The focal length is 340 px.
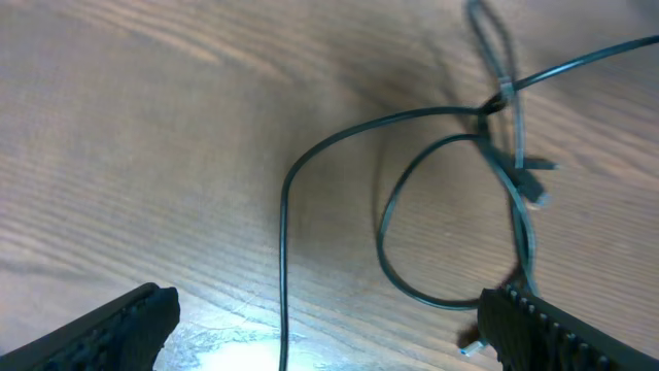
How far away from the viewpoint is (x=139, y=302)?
7.9 cm

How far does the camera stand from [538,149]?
0.898ft

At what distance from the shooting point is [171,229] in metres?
0.243

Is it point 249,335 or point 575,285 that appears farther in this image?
point 575,285

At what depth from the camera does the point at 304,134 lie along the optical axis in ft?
0.861

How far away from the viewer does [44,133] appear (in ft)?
0.816

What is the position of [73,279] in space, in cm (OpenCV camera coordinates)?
(-18.1, 6.5, 23.2)

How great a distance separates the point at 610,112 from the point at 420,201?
189 mm

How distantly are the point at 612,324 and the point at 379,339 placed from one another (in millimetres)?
180

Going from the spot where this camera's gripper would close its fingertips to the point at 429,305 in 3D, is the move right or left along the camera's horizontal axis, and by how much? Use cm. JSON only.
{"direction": "right", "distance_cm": 7.3}

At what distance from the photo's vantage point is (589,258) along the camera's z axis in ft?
0.854

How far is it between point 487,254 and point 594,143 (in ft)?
0.448

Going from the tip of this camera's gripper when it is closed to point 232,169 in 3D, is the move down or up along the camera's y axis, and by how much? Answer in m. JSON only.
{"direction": "up", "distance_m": 0.046}

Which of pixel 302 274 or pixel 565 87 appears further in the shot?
pixel 565 87

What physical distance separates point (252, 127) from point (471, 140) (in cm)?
17.5

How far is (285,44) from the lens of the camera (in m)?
0.275

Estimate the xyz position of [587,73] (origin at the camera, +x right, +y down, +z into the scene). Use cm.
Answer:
(22.4, -9.9, 29.0)

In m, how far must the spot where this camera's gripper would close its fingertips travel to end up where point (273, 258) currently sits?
0.155

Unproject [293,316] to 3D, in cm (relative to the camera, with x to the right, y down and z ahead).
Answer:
(-2.7, 9.3, 23.8)

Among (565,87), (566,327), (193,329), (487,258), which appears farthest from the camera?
(565,87)

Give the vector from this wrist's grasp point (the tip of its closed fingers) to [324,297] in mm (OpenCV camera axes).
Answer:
(-4, 46, 146)

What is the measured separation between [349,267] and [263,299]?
0.217 feet

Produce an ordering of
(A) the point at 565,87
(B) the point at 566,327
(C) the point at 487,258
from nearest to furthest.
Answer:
(B) the point at 566,327
(C) the point at 487,258
(A) the point at 565,87

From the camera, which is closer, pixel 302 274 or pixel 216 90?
pixel 302 274

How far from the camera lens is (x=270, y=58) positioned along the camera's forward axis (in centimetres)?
27.2

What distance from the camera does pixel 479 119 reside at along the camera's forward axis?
27.5 cm

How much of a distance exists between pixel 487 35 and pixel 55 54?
356 millimetres
